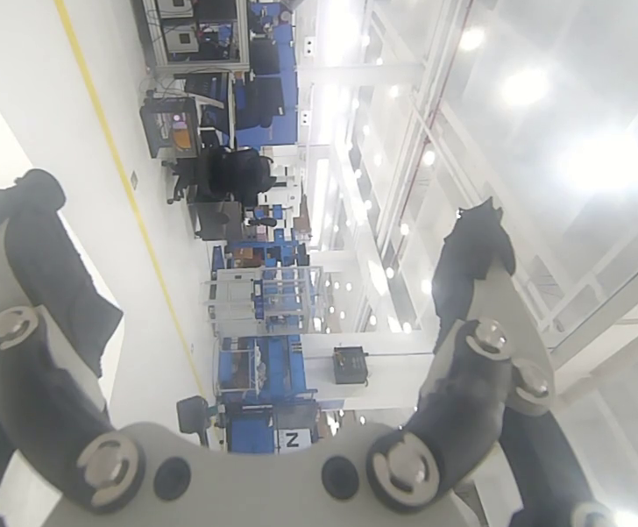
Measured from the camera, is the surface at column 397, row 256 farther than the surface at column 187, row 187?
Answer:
yes
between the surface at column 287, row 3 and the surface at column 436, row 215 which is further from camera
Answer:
the surface at column 436, row 215
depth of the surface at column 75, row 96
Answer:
~1.85 m
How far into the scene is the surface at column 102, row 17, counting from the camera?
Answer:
~2.10 m
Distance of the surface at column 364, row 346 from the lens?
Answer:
~8.11 m
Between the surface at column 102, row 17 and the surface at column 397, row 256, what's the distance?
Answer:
~7.19 m
